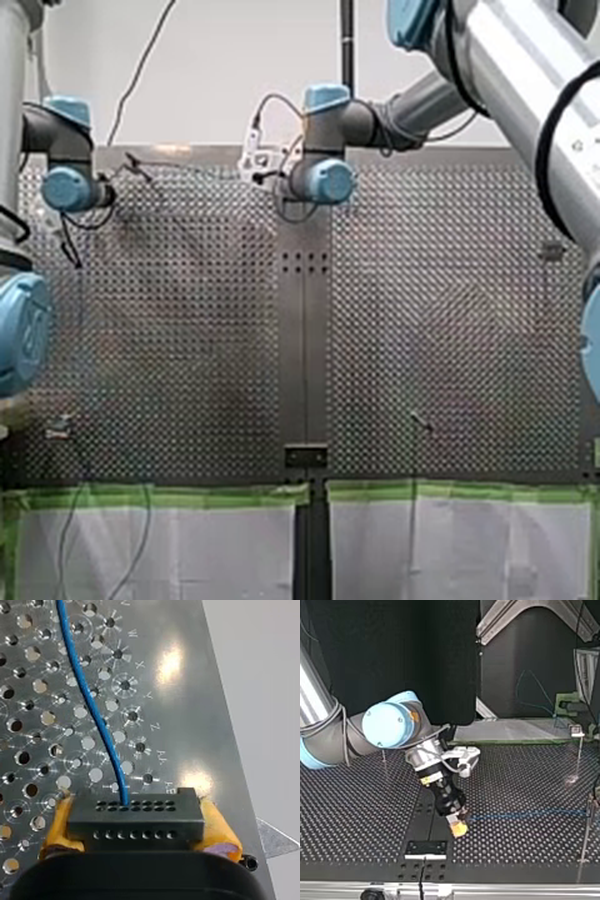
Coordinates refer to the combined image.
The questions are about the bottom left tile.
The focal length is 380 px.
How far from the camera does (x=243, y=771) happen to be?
0.24 meters

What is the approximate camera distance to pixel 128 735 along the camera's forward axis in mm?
232

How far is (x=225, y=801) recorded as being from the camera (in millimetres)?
240

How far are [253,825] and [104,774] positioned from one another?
10.0 cm

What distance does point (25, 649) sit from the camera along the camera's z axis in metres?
0.23

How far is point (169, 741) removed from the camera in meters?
0.24

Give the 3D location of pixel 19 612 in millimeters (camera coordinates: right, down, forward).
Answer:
(-79, -83, 226)

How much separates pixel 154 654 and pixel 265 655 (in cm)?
7.9

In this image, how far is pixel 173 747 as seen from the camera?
23.7 cm

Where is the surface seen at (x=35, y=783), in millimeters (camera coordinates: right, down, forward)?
(-68, 20, 220)

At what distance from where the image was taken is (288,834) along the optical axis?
263 millimetres

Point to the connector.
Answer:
[136, 819]

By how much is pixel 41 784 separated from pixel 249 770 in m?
0.14

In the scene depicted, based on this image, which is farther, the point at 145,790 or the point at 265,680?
the point at 265,680

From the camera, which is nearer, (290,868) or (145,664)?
(145,664)

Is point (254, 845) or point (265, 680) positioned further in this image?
point (265, 680)

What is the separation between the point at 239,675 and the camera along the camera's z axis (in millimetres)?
259

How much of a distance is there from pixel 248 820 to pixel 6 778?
151 mm
